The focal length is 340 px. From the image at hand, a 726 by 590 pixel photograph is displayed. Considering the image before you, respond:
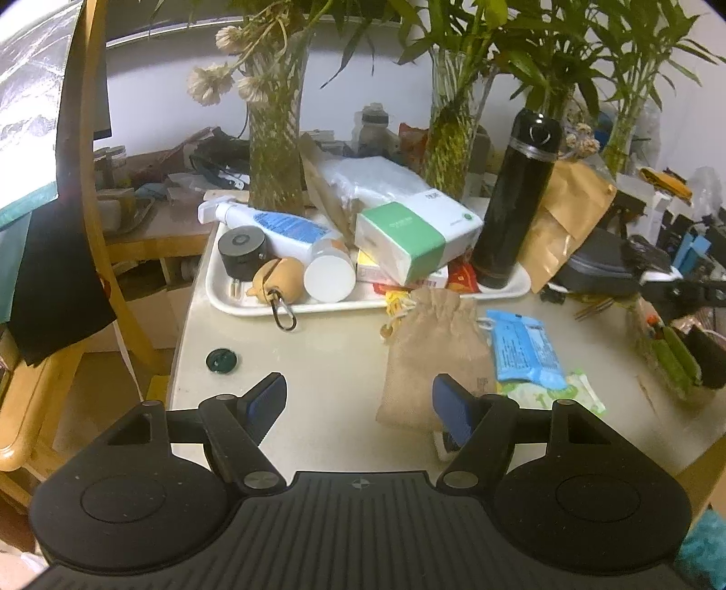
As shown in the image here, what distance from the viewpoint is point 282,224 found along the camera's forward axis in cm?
41.8

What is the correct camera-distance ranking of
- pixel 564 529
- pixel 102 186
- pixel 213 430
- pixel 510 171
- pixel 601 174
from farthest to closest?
pixel 102 186 → pixel 601 174 → pixel 510 171 → pixel 213 430 → pixel 564 529

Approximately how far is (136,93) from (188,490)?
3.581ft

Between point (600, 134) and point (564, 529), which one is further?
point (600, 134)

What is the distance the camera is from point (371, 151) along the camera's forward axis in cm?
77.4

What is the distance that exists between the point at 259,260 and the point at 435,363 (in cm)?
23.2

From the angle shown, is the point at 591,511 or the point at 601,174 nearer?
the point at 591,511

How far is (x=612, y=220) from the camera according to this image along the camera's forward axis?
21.57 inches

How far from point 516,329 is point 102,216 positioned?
80.4 cm

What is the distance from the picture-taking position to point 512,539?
0.041 m

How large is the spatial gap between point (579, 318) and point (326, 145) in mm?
671

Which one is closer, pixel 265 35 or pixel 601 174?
pixel 265 35

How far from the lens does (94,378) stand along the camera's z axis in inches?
28.31

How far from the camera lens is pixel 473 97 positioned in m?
0.387

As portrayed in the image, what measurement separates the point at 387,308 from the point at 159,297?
0.608 m

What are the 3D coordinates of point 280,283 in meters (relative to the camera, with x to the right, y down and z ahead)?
(-0.080, -0.019, 0.331)

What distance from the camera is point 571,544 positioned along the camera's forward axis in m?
0.036

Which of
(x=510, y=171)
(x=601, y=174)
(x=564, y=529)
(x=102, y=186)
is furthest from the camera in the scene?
(x=102, y=186)

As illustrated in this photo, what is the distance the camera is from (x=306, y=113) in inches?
33.41

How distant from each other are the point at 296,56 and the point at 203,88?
25.0 cm

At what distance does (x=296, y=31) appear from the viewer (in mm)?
298

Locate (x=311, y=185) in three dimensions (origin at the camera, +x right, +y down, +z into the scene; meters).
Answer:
(-0.063, -0.149, 0.407)

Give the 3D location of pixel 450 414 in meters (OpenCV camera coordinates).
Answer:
(0.033, 0.041, 0.116)
